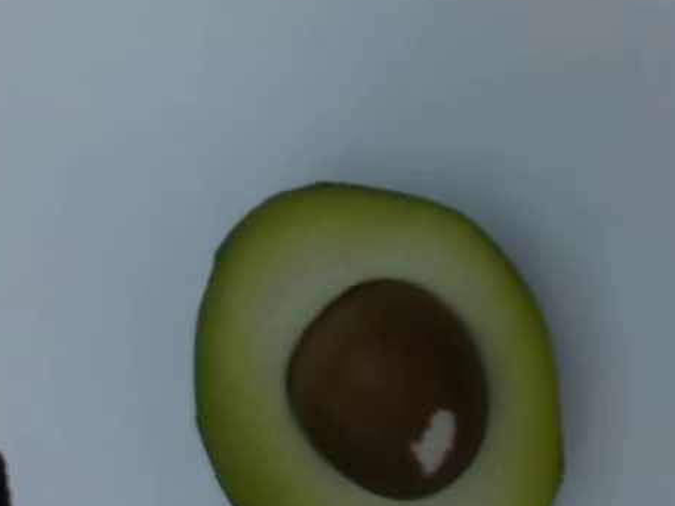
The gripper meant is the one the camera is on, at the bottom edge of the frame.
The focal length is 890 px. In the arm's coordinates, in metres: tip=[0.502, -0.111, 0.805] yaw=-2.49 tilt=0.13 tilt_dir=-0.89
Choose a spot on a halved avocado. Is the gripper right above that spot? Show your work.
Halved avocado: pixel (376, 395)
Spot straight below the gripper: (366, 393)
Offset right in the image ≈ 0.001 m
Offset up in the image ≈ 0.000 m
Image right, in the arm's axes = (cos(yaw), sin(yaw)) = (cos(-2.49), sin(-2.49)) = (-0.795, -0.606)
Image up, in the arm's axes = (-sin(yaw), cos(yaw)) = (0.606, -0.795)
Move = offset right × image right + offset up × image up = 0.001 × (-0.795, -0.606) + 0.000 × (0.606, -0.795) = (-0.001, -0.001) m
Target = tip + move = (0.502, -0.111) + (-0.001, -0.001) = (0.501, -0.112) m
Length of the move = √((-0.001)² + (-0.001)²) = 0.001 m
Lined up (within 0.02 m)? 0.001 < 0.02, so yes
